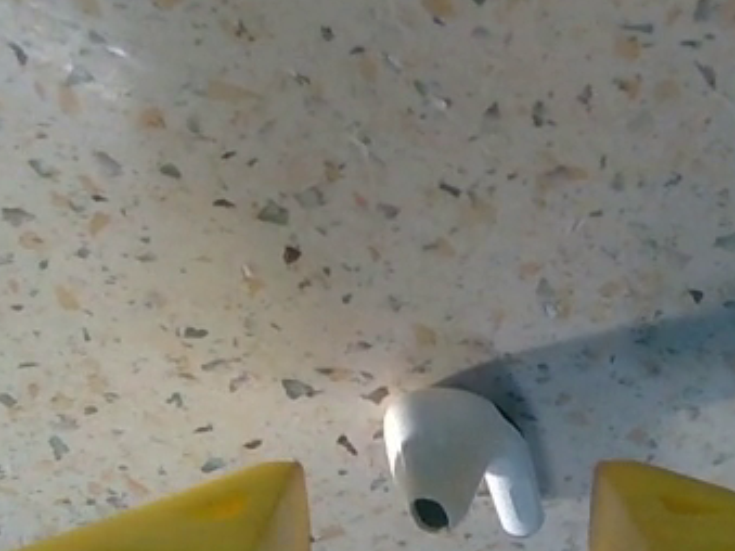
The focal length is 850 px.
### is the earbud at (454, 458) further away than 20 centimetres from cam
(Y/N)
N

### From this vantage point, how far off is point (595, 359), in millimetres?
104 millimetres

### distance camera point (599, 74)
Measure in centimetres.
8.0 centimetres

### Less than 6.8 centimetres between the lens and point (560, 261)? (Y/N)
N

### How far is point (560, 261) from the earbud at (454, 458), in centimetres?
2.6 centimetres

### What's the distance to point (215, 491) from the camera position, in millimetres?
86 millimetres

